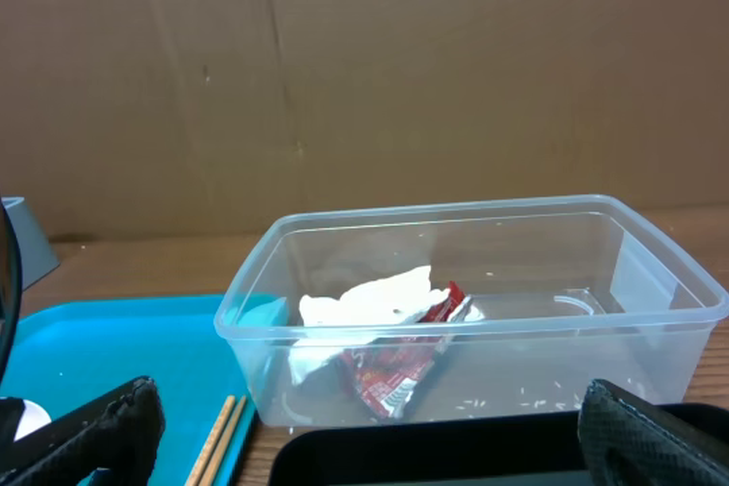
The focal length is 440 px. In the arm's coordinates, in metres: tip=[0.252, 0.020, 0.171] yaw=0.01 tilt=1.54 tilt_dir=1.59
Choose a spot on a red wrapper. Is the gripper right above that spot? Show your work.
Red wrapper: pixel (400, 358)
Spot straight below the gripper: below the picture
Gap right in the picture ≈ 0.006 m
Gap up in the picture ≈ 0.148 m
Picture right, in the arm's axes = (cos(yaw), sin(yaw)) = (cos(0.01), sin(0.01)) = (1.000, 0.010)
Picture up, in the arm's axes = (-sin(yaw), cos(yaw)) = (-0.010, 1.000)
Move = gap right · picture right + gap up · picture up = 0.006 · (1.000, 0.010) + 0.148 · (-0.010, 1.000) = (0.005, 0.148) m
Target = tip + move = (0.252, 0.020) + (0.005, 0.148) = (0.257, 0.168) m
Length of the move = √(0.005² + 0.148²) = 0.148 m
Lined up (within 0.02 m)? 0.148 ≥ 0.02, so no
